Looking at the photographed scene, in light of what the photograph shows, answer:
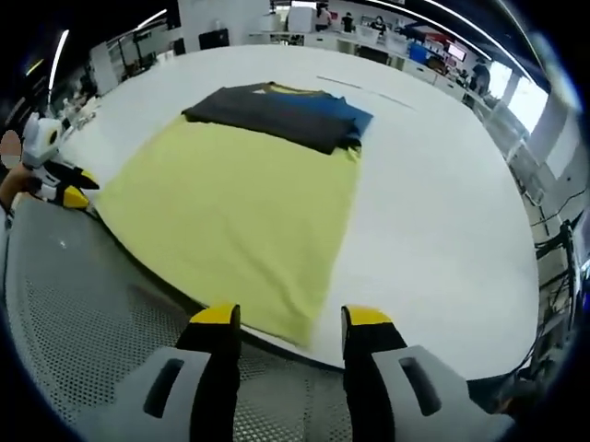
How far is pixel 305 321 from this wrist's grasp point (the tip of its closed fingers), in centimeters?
3.3

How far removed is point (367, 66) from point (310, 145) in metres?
0.70

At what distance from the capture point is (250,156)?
0.24 metres

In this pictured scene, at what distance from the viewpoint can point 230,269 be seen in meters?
0.17

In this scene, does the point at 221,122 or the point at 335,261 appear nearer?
the point at 335,261

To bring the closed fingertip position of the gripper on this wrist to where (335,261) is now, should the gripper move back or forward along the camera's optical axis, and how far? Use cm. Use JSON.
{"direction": "forward", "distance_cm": 4.7}

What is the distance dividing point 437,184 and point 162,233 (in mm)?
376

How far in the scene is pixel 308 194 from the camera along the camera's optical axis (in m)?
0.21

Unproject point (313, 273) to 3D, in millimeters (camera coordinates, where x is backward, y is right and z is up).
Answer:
(-167, 20, -46)

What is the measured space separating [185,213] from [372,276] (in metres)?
0.21

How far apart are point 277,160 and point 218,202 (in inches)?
3.59

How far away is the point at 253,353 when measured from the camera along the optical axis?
141mm

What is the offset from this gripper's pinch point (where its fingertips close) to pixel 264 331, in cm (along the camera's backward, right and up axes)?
(-1.4, -3.4, -3.5)

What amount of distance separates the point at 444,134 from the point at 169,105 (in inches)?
26.93

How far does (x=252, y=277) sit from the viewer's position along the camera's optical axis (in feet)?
0.54

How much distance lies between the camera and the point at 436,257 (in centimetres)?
17.6

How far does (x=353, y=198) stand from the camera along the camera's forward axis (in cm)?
21.2

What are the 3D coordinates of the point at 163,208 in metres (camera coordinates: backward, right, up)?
(-0.199, -0.154, 0.016)

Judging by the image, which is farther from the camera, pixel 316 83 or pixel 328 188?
pixel 316 83

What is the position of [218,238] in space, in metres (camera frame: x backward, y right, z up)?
(-0.183, -0.071, -0.016)

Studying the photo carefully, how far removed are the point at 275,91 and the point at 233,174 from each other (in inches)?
10.21

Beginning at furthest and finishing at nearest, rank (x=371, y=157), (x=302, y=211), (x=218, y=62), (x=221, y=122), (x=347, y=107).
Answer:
(x=218, y=62), (x=347, y=107), (x=221, y=122), (x=371, y=157), (x=302, y=211)

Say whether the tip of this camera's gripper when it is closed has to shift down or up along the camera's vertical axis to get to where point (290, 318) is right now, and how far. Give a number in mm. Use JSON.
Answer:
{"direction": "down", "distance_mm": 24}

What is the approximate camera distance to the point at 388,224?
19.7 cm

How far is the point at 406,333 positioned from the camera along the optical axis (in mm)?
137

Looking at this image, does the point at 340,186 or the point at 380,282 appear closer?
the point at 380,282

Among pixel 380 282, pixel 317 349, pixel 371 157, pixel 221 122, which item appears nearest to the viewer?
pixel 317 349
